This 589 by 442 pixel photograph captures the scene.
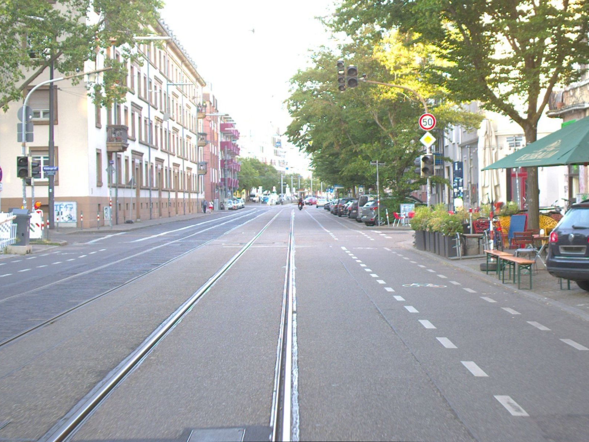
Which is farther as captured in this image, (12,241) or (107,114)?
(107,114)

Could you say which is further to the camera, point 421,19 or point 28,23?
point 28,23

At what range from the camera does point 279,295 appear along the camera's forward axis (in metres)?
20.0

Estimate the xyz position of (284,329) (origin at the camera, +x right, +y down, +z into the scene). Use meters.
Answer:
(-0.11, 1.27, 14.90)

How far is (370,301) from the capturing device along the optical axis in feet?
62.2

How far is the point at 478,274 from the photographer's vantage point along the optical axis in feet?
85.2

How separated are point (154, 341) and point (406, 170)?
178ft

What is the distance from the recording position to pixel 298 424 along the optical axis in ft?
28.2

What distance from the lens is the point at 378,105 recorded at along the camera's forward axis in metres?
67.4

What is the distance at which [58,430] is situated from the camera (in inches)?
337

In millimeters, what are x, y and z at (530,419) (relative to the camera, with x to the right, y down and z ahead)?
(1699, 1417, 9056)

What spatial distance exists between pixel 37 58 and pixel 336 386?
47.0m

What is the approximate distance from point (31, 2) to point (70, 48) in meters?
9.44

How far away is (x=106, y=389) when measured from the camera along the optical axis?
10.3 metres

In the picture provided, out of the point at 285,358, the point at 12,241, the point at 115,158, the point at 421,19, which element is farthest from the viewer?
the point at 115,158

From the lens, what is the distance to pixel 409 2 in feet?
105

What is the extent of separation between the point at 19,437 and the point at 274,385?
2.62m

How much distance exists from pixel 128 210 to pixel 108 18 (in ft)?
40.4

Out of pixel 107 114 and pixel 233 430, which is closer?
pixel 233 430

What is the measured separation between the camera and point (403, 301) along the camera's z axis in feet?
62.0

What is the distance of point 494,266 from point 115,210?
46.8 metres

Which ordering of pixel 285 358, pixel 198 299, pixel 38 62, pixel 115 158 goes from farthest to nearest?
pixel 115 158, pixel 38 62, pixel 198 299, pixel 285 358

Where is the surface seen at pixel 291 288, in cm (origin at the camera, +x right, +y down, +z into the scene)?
(-5, 115, 2159)
